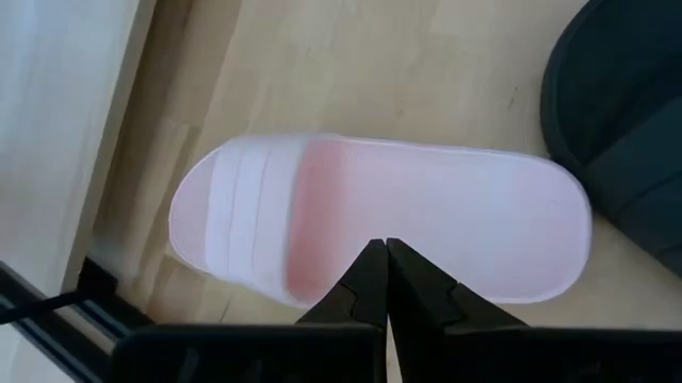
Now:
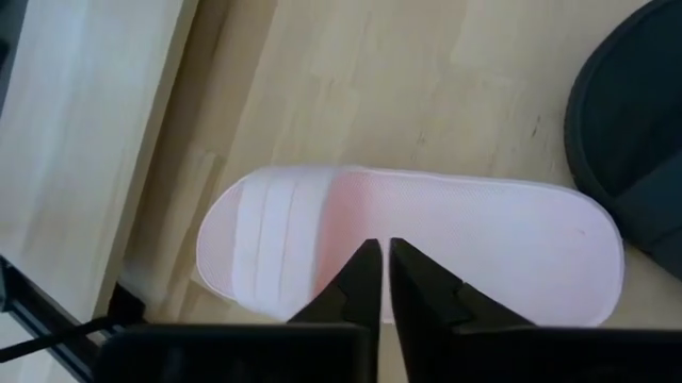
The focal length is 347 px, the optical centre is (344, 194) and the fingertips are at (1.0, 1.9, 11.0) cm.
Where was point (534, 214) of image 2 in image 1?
[509, 184]
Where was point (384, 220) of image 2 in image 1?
[358, 191]
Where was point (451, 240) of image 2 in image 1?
[425, 211]
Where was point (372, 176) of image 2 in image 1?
[348, 145]
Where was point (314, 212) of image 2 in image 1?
[288, 182]
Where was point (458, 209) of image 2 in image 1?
[434, 178]
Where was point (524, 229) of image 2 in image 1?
[499, 199]
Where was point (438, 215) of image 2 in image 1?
[413, 185]
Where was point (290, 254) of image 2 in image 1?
[263, 225]
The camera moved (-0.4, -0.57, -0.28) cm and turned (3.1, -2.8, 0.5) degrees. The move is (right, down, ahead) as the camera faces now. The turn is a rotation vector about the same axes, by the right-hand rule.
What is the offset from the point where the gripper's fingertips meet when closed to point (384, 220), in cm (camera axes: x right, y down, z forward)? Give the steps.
Same point in image 1: (358, 191)
Lens distortion: small
Without the rotation = (358, 191) rotated by (-3.1, 2.8, -0.5) degrees = (375, 210)
Shift in y = 210 - 220 = -10 px
Pixels from centre = 210 - 194 = 16 px
Depth = (focal length * move down - pixels from centre * move ahead) / shift = (347 * (-0.57) - 16 * (-0.28)) / (-10) = (-197.79 - (-4.48)) / (-10) = -193.31 / (-10) = 19.3 cm
Right of the camera = (x - centre x) * depth / focal length = (384 - 344) * 19.3 / 347 = 2.2 cm
Down from the camera = (y - centre y) * depth / focal length = (220 - 194) * 19.3 / 347 = 1.4 cm
Offset = (right, down, depth) - fingertips = (2.2, 1.4, 19.3) - (1.0, 1.9, 11.0) = (1.2, -0.5, 8.3) cm
If I closed now, would that point be between the fingertips? no
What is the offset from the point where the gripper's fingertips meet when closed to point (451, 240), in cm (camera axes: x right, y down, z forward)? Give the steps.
Same point in image 1: (425, 211)
Lens distortion: small
Without the rotation = (425, 211) rotated by (-3.1, 2.8, -0.5) degrees = (444, 229)
Shift in y = 229 - 240 = -11 px
Pixels from centre = 229 - 194 = 35 px
Depth = (focal length * move down - pixels from centre * move ahead) / shift = (347 * (-0.57) - 35 * (-0.28)) / (-11) = (-197.79 - (-9.8)) / (-11) = -187.99 / (-11) = 17.1 cm
Right of the camera = (x - centre x) * depth / focal length = (451 - 344) * 17.1 / 347 = 5.3 cm
Down from the camera = (y - centre y) * depth / focal length = (240 - 194) * 17.1 / 347 = 2.3 cm
Offset = (right, down, depth) - fingertips = (5.3, 2.3, 17.1) - (1.0, 1.9, 11.0) = (4.3, 0.4, 6.1) cm
If I closed now, would that point be between the fingertips? no
